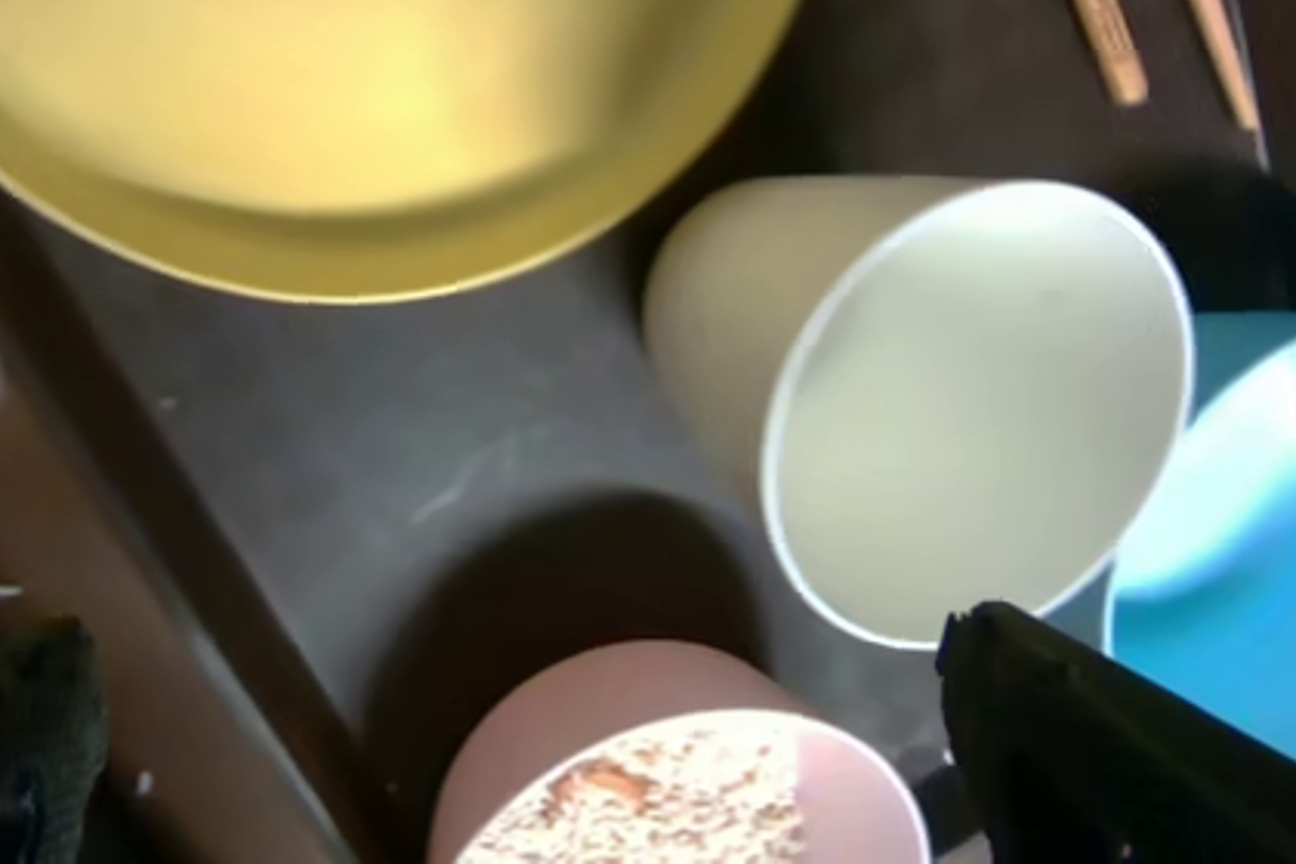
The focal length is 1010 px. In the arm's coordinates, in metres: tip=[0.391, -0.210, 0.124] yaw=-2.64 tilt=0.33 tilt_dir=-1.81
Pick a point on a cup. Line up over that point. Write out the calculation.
Cup: pixel (921, 328)
Spot straight below the gripper: (377, 339)
Error right in the image ≈ 0.110 m
Error up in the image ≈ 0.006 m
Image right, in the arm's axes = (cos(yaw), sin(yaw)) = (cos(-2.64), sin(-2.64)) = (-0.877, -0.481)
Image up, in the arm's axes = (-sin(yaw), cos(yaw)) = (0.481, -0.877)
Move = error right × image right + error up × image up = 0.110 × (-0.877, -0.481) + 0.006 × (0.481, -0.877) = (-0.094, -0.058) m
Target = tip + move = (0.391, -0.210) + (-0.094, -0.058) = (0.297, -0.268) m
Distance to move = √((-0.094)² + (-0.058)²) = 0.110 m
Lined up before the move (within 0.02 m)? 0.110 ≥ 0.02, so no
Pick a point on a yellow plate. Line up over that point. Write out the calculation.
Yellow plate: pixel (331, 10)
Spot straight below the gripper: (377, 339)
Error right in the image ≈ -0.007 m
Error up in the image ≈ 0.068 m
Image right, in the arm's axes = (cos(yaw), sin(yaw)) = (cos(-2.64), sin(-2.64)) = (-0.877, -0.481)
Image up, in the arm's axes = (-sin(yaw), cos(yaw)) = (0.481, -0.877)
Move = error right × image right + error up × image up = -0.007 × (-0.877, -0.481) + 0.068 × (0.481, -0.877) = (0.039, -0.056) m
Target = tip + move = (0.391, -0.210) + (0.039, -0.056) = (0.430, -0.266) m
Distance to move = √(0.039² + (-0.056)²) = 0.068 m
Lined up before the move (within 0.02 m)? 0.068 ≥ 0.02, so no
